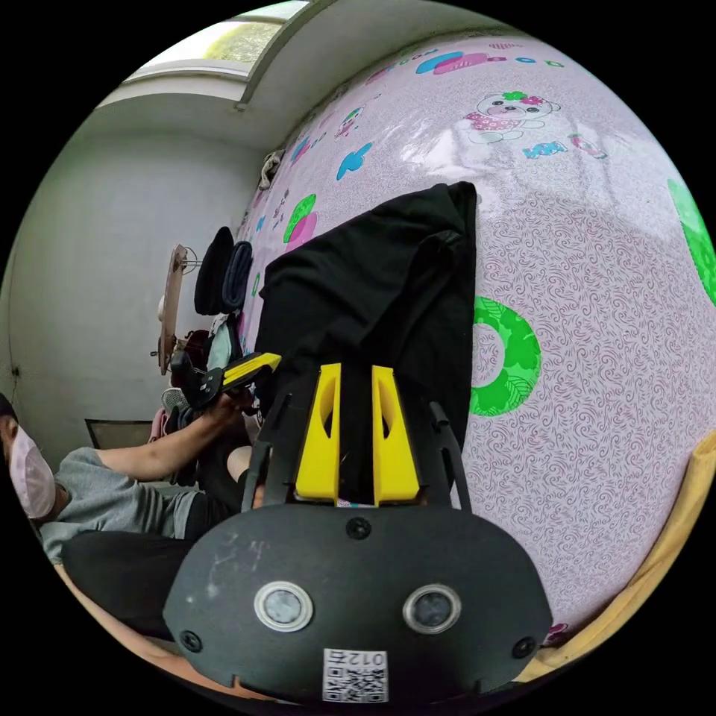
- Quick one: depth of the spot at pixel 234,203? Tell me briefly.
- The depth is 1905 mm.
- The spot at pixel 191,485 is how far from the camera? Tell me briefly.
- Close to 1103 mm.
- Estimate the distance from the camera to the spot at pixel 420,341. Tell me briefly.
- The spot at pixel 420,341 sits about 295 mm away.
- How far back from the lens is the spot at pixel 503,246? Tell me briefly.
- The spot at pixel 503,246 sits about 210 mm away.
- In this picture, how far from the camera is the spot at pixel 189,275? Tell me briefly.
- I'd say 1759 mm.
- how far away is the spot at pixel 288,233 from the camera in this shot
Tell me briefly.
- It's roughly 756 mm from the lens.
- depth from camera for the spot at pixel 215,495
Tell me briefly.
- Its depth is about 709 mm.
